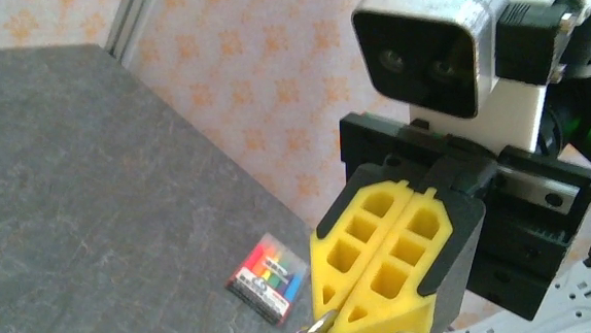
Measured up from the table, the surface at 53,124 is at 0.0 inches.
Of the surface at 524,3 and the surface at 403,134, the surface at 524,3 is higher.
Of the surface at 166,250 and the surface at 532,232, the surface at 532,232 is higher.
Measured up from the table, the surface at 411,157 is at 14.6 inches.
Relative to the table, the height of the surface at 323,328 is 13.0 inches.
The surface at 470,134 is 15.4 inches above the table.
